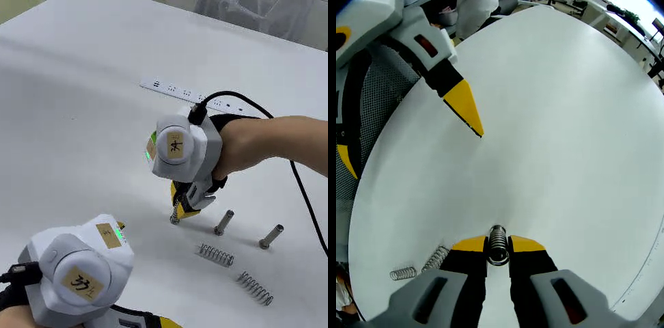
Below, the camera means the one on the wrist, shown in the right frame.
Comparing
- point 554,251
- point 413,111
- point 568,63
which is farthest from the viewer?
point 568,63

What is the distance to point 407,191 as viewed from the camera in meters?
0.149

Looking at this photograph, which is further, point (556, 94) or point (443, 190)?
point (556, 94)

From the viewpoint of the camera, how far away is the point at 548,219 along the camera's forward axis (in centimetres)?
14.9

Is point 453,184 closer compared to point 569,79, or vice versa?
point 453,184

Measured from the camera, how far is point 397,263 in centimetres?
13.2

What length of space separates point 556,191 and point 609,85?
23.5cm

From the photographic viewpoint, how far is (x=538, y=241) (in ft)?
0.475

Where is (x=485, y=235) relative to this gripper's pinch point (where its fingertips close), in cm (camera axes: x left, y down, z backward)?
(1.9, 1.2, -2.1)

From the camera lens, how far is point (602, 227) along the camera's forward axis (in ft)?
0.483

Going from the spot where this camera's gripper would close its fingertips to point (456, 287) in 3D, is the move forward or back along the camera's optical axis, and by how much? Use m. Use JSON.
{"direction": "back", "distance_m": 0.081}

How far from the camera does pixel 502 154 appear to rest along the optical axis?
0.159 m

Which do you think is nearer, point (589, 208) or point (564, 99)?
point (589, 208)

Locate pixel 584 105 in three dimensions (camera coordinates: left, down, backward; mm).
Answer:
(-123, -87, -173)

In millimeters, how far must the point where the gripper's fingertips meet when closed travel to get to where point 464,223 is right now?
49

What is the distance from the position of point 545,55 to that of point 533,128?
0.496 ft

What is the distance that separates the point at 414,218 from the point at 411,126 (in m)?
0.119

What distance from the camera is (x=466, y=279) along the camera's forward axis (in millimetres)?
49

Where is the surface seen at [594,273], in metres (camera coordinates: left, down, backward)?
(-0.144, 0.165, -0.135)

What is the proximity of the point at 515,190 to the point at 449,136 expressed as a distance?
98 millimetres

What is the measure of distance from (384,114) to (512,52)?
232 mm

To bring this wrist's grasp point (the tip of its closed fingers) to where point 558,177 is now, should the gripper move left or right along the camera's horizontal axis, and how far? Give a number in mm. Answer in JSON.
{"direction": "right", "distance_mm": 64}

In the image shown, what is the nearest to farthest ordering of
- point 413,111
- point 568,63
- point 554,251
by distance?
point 554,251 → point 413,111 → point 568,63

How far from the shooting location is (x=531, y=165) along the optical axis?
15.8 cm

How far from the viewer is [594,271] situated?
0.136 m

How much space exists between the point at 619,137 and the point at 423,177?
0.941ft

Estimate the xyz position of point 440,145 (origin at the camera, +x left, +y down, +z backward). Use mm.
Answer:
(69, -22, -159)
